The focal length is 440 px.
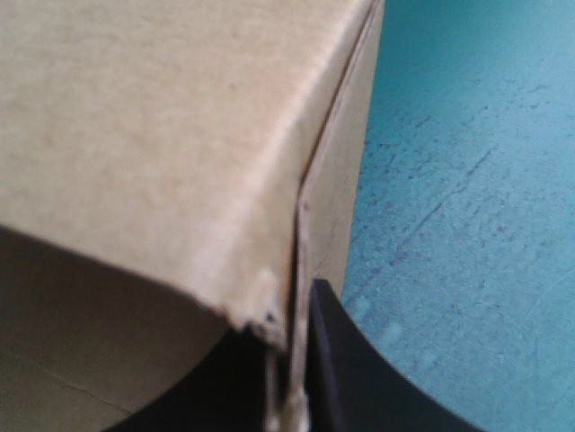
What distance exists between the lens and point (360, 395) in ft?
0.23

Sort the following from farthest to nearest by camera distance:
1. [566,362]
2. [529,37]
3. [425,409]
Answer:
[529,37] → [566,362] → [425,409]

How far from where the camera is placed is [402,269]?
259mm

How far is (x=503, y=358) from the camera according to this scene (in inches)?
9.14

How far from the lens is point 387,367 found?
0.08 m

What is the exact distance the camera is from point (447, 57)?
0.35 meters

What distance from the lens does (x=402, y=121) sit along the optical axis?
0.32m

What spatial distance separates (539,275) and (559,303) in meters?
0.02

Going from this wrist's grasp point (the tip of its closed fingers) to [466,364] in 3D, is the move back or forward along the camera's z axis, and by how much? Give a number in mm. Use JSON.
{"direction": "forward", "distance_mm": 109}

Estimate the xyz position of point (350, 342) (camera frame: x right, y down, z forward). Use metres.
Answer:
(0.013, 0.029, 0.087)

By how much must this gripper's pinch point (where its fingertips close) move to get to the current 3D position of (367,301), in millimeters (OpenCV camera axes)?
(44, 28, 128)

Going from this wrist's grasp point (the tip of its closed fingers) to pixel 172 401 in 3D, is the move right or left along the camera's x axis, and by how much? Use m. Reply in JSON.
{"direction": "left", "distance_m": 0.018}

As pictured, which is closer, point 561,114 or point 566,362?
point 566,362

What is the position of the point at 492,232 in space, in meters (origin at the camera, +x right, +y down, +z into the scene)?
(0.124, 0.023, 0.269)

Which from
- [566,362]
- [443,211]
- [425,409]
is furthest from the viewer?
[443,211]

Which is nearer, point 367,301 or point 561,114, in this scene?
point 367,301

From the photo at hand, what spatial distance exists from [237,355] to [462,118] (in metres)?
0.28

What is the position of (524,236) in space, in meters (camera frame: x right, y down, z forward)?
(0.141, 0.024, 0.266)

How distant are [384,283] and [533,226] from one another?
99mm

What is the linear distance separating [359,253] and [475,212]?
0.254 feet

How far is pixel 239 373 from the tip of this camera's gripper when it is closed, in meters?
0.05

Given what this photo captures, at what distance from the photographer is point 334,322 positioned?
0.10 metres

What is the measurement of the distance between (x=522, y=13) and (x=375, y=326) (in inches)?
11.54

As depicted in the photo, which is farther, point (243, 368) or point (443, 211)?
point (443, 211)

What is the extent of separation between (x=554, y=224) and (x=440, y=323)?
9.7 cm

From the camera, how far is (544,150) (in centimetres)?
29.8

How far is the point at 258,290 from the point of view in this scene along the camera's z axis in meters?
0.09
